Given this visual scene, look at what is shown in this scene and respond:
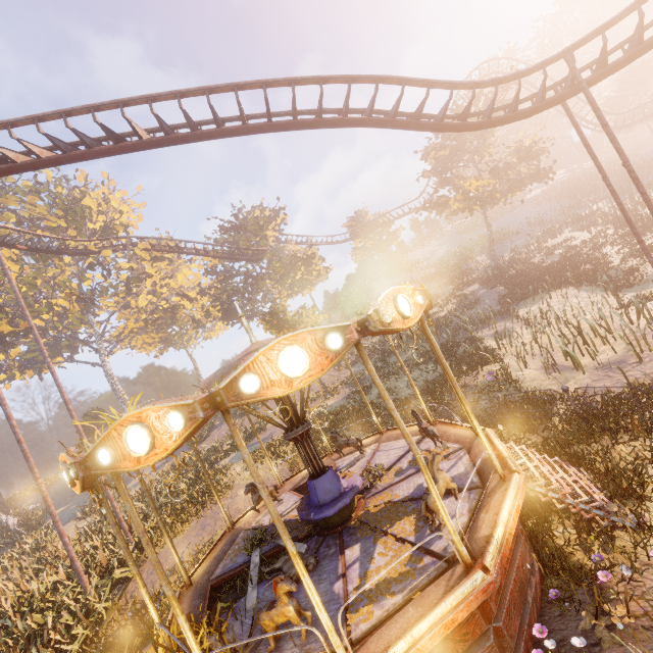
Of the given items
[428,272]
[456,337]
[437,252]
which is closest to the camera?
[456,337]

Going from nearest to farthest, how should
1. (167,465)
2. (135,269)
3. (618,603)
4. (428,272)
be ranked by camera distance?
(618,603) → (167,465) → (135,269) → (428,272)

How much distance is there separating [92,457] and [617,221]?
34186mm

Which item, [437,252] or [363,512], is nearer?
[363,512]

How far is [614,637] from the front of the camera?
171 inches

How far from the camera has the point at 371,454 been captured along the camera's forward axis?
9781 mm

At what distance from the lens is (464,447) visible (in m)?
7.68

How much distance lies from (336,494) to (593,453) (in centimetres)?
586

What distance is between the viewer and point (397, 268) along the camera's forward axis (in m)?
55.9

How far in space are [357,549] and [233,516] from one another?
25.1 feet

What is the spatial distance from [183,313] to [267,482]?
3493 centimetres

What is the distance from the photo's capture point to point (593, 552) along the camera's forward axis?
5.36 metres

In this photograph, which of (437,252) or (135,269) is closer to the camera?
(135,269)

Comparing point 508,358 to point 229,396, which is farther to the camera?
point 508,358

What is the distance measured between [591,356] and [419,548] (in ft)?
32.3

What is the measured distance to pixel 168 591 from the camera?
4.27 m

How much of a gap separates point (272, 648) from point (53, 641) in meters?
8.89

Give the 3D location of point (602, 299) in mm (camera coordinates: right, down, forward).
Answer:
(14899, -1460, 17625)

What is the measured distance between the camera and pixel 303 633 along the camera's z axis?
4367 millimetres

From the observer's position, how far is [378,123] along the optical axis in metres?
12.0

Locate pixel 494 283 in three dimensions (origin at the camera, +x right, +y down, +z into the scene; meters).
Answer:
(14.80, -3.82, 28.80)

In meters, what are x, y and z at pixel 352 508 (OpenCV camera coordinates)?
(0.57, 4.01, 7.20)

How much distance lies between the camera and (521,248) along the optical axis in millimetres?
31969
